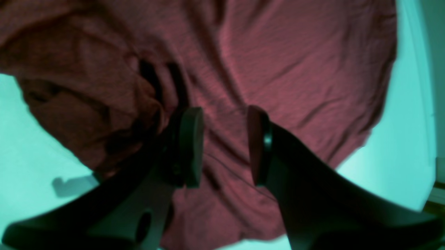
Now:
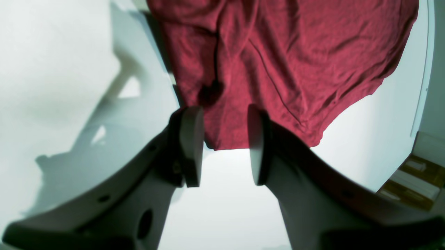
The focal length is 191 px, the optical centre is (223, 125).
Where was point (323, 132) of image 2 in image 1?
hidden
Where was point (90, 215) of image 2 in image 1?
on the gripper
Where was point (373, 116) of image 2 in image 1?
[381, 162]
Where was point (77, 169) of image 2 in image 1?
out of view
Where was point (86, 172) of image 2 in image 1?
out of view
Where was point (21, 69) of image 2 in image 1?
out of view
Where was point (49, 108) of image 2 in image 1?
out of view
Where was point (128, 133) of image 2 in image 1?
out of view
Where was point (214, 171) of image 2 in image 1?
out of view
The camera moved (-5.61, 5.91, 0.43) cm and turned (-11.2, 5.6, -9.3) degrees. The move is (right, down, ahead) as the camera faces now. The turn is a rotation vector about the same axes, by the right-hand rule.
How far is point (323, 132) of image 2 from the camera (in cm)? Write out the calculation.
Match in image 1: hidden, so can't triangulate
Depth by eye ≈ 29.7 cm
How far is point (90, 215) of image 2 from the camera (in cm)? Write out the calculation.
Match in image 1: it moves with the camera, so can't triangulate
Depth by eye ≈ 4.8 cm
